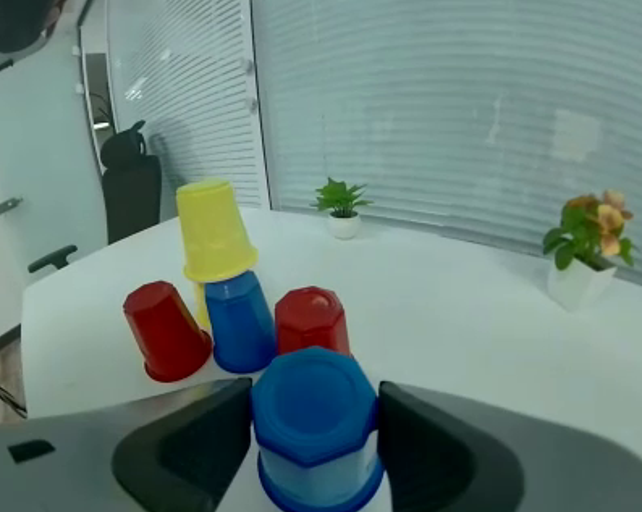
The distance between the lens and the surface at (288, 220) is 55.2 cm.
When the surface at (309, 377) and the yellow cup at (211, 231) are compared by distance to the camera, the closer is the surface at (309, 377).
The z-distance from the camera to the surface at (172, 320) is 18.1 cm.
The distance between the lens and the blue cup at (314, 428) is 7.2 cm.
